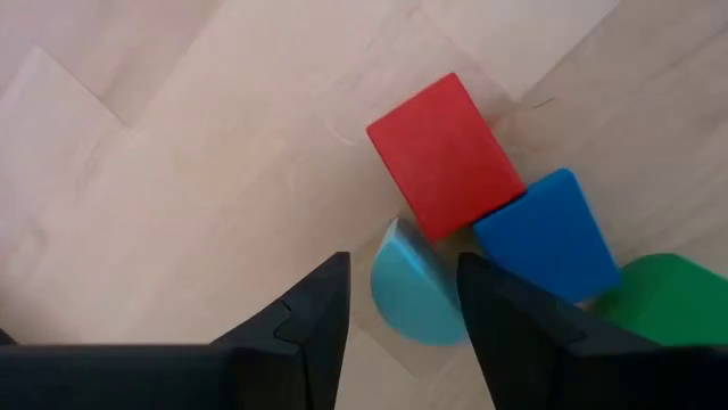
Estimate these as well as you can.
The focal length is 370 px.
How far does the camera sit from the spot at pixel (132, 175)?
About 13.8 cm.

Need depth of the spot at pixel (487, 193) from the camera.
9.4 cm from the camera.

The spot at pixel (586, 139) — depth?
About 11.6 cm.

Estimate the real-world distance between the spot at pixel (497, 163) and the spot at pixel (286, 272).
About 8.5 cm.

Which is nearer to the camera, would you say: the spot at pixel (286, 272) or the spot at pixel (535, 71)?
Closer: the spot at pixel (535, 71)

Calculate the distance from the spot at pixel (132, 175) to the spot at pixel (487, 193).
roughly 12.7 cm

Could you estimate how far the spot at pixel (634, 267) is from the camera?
It's about 11.6 cm away.

